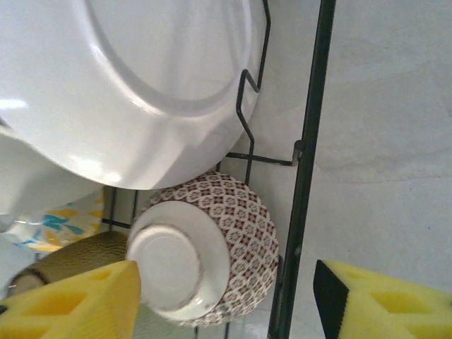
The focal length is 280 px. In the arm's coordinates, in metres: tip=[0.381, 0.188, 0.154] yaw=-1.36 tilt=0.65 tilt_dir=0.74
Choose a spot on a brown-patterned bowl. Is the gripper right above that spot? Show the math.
Brown-patterned bowl: pixel (240, 233)
Going straight down, the gripper lands at: (288, 228)
Offset right in the picture ≈ -0.020 m
Offset up in the picture ≈ 0.003 m
Picture right, in the arm's axes = (cos(yaw), sin(yaw)) = (cos(-1.36), sin(-1.36)) = (0.209, -0.978)
Picture up, in the arm's axes = (-sin(yaw), cos(yaw)) = (0.978, 0.209)
Move = offset right × picture right + offset up × picture up = -0.020 × (0.209, -0.978) + 0.003 × (0.978, 0.209) = (-0.001, 0.020) m
Target = tip + move = (0.381, 0.188) + (-0.001, 0.020) = (0.380, 0.208) m
Distance to move = √((-0.001)² + 0.020²) = 0.02002 m
Lined up (within 0.02 m)? 0.02002 ≥ 0.02, so no
